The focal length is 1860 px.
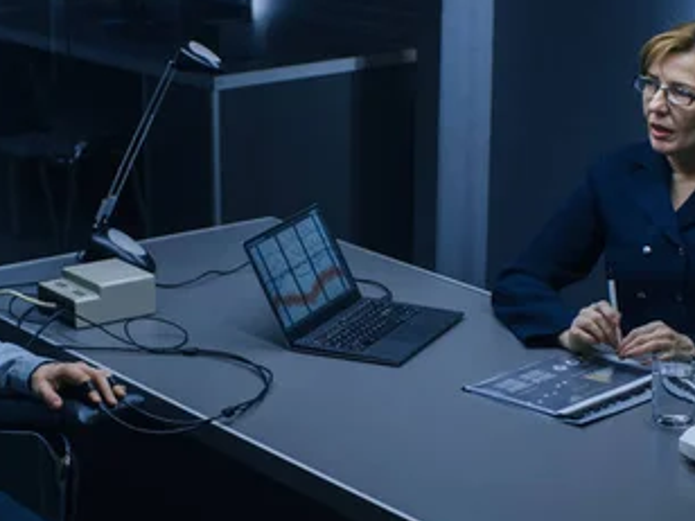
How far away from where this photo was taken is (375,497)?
2.40m

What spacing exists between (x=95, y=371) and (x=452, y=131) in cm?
260

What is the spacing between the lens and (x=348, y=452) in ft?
8.41

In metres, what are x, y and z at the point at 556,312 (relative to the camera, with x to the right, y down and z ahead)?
(0.34, 0.09, 3.08)

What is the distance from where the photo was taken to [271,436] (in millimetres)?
2624

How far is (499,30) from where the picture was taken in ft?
16.9

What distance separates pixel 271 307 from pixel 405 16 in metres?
2.36

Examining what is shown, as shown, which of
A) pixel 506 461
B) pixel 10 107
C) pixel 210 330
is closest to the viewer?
pixel 506 461

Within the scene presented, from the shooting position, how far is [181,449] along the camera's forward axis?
3.38 m

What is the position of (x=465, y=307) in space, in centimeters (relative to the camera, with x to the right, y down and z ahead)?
(21, 8, 325)

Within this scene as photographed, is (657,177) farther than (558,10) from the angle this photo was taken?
No

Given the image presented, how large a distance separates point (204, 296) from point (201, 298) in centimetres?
1

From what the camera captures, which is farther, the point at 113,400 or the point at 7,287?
the point at 7,287

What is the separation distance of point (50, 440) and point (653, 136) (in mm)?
1184

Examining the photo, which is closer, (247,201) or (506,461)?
(506,461)

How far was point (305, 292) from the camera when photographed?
310cm

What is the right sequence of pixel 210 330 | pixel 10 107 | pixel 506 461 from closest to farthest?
pixel 506 461 < pixel 210 330 < pixel 10 107

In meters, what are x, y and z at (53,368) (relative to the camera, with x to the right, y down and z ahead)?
(-0.44, 0.16, 2.79)

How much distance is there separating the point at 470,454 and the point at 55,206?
2767 mm

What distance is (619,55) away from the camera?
195 inches

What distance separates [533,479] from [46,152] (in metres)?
2.84

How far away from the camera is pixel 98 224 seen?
3365 mm

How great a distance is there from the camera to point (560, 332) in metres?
3.01
